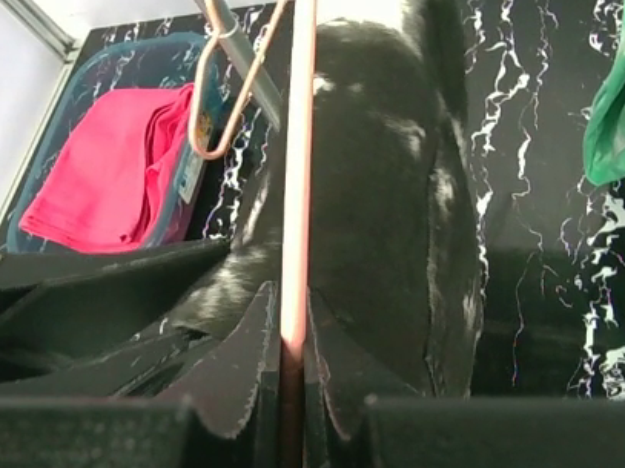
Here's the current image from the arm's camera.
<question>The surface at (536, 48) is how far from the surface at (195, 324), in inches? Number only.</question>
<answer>25.7</answer>
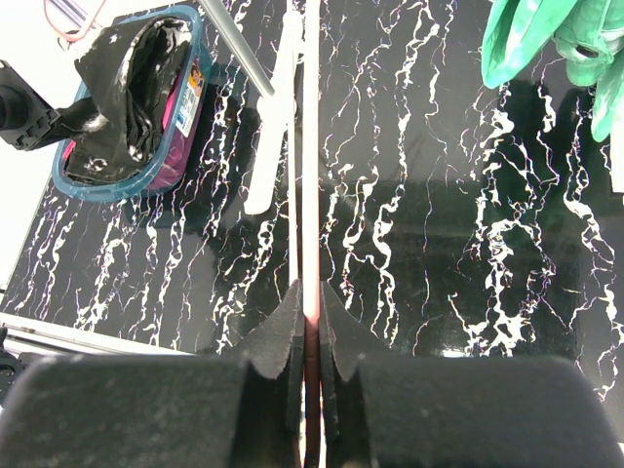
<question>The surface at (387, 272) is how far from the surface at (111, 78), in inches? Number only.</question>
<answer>19.6</answer>
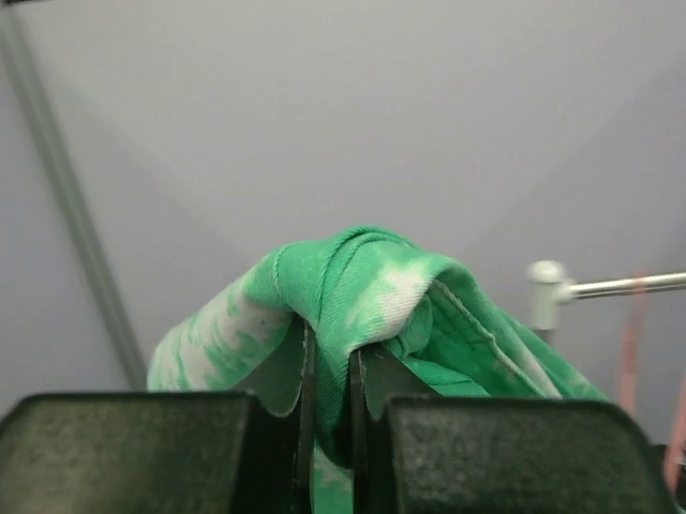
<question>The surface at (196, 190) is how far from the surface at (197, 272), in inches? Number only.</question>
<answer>5.6</answer>
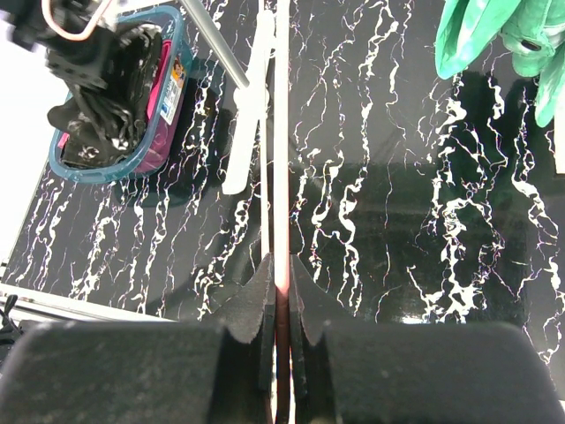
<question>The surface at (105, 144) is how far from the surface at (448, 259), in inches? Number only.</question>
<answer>21.3</answer>
